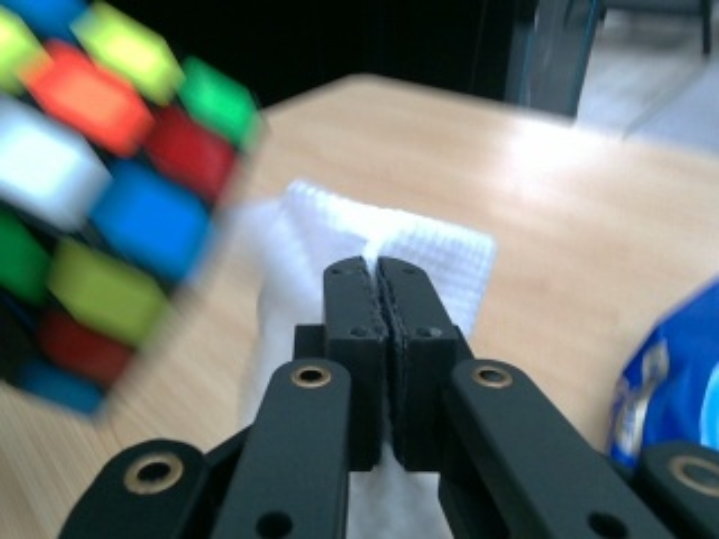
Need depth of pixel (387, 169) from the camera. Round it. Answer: Somewhere near 17in.
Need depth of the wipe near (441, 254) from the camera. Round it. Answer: Somewhere near 6in.
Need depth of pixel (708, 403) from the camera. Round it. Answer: Somewhere near 7in.
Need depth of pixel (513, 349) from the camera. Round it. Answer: Somewhere near 10in.
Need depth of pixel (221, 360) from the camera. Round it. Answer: Somewhere near 10in.
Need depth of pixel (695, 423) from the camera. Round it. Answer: Somewhere near 7in.
